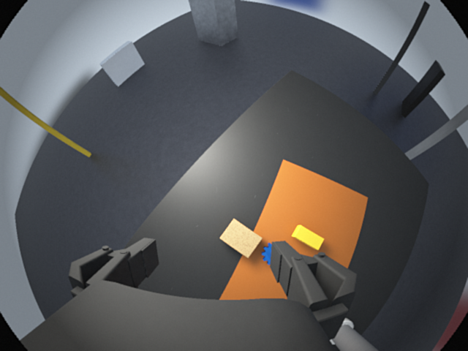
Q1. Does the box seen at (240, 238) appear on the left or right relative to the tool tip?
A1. right

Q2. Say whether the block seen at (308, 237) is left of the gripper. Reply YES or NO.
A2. NO

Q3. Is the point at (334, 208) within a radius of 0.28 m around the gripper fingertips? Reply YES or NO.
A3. NO

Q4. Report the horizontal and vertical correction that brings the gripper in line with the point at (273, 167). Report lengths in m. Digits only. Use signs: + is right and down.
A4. 0.130, -0.084

